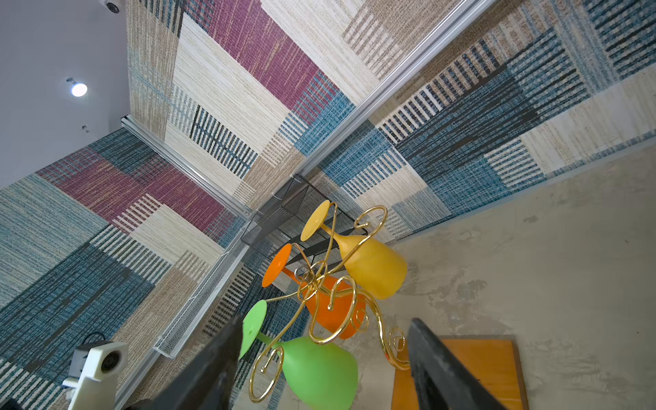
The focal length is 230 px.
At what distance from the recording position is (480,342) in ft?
1.264

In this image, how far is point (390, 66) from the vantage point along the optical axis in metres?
0.477

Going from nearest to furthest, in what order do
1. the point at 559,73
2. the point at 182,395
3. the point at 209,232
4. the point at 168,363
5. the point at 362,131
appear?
the point at 182,395 → the point at 559,73 → the point at 362,131 → the point at 168,363 → the point at 209,232

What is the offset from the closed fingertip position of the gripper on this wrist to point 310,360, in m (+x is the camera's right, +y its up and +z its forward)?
(-0.018, -0.148, 0.215)

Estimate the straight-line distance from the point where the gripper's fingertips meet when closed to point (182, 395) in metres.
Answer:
0.050

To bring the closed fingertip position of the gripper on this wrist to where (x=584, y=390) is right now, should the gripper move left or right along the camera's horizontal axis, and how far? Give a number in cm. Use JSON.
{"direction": "right", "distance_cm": 32.5}

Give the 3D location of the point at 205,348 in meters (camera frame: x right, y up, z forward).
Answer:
(-0.039, -0.045, 0.075)

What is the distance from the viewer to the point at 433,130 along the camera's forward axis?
1.753 feet

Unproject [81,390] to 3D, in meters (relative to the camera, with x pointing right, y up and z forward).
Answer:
(-0.264, -0.191, 0.250)

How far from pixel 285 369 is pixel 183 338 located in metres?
0.512

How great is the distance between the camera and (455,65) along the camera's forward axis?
0.443 m

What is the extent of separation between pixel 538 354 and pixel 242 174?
84.4 centimetres

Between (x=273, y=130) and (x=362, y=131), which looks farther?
(x=273, y=130)

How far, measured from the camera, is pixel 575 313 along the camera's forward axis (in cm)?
33.2

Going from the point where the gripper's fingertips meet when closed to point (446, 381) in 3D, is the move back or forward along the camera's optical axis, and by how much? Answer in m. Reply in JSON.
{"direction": "back", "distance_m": 0.029}

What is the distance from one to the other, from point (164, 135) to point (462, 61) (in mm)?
924

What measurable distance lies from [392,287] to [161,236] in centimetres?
76.7

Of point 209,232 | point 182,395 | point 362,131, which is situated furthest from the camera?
point 209,232

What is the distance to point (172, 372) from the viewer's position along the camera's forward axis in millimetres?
659

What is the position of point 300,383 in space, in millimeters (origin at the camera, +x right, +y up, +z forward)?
(-31, -222, 302)

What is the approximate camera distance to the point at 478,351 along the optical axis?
1.244 feet

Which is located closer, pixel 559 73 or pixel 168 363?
pixel 559 73

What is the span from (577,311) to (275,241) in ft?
2.902

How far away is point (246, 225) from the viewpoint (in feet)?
2.966

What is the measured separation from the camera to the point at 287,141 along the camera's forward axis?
0.679m

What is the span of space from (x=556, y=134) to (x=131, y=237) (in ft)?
3.686

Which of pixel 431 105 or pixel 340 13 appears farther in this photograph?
pixel 431 105
